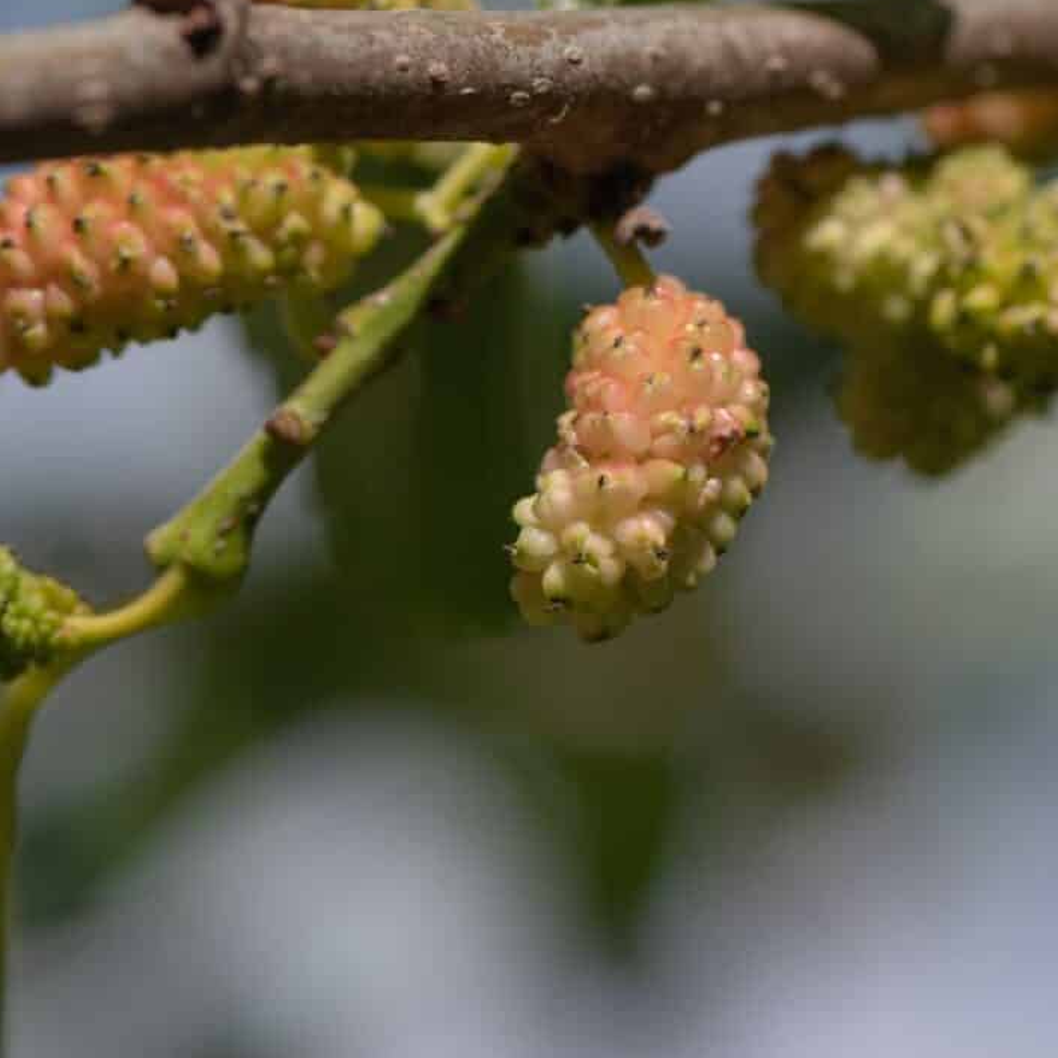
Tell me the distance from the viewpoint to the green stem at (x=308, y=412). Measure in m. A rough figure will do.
~0.17 m
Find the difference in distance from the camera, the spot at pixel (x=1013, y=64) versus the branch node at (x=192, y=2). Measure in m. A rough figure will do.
~0.06 m
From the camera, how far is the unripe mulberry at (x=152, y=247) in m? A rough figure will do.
~0.17 m
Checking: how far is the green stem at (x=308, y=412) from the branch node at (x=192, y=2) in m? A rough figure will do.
~0.03 m
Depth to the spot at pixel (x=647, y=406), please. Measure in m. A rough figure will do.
~0.16 m
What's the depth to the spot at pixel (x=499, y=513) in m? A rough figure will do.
~0.22 m
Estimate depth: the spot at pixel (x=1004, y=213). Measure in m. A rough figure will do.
~0.19 m
